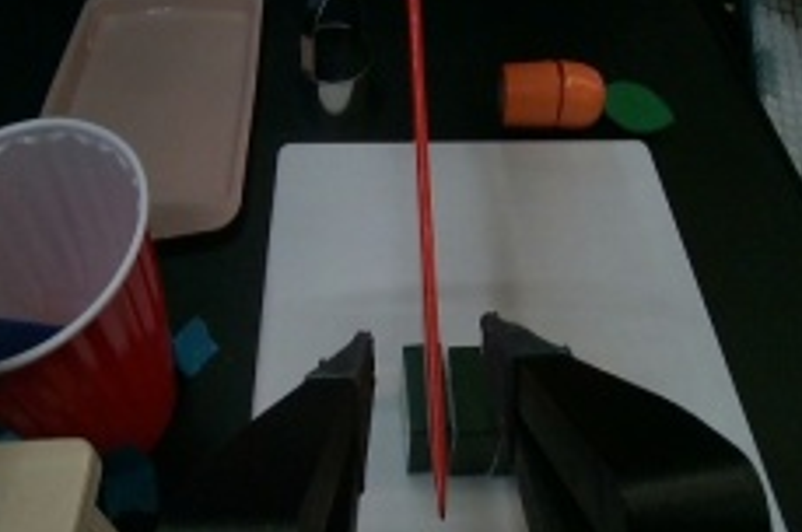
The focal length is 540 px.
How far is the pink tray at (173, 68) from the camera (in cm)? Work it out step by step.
True size ≈ 15.4 cm
Opposite edges: (49, 92), (251, 117)
Apparent size = sqrt((251 - 49)^2 + (117 - 92)^2) = 204 px
Depth = focal length * true size / apparent size = 540 * 15.4 / 204 = 40.8 cm
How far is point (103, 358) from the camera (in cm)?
22.0
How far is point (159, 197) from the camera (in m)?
0.380
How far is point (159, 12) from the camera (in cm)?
48.1
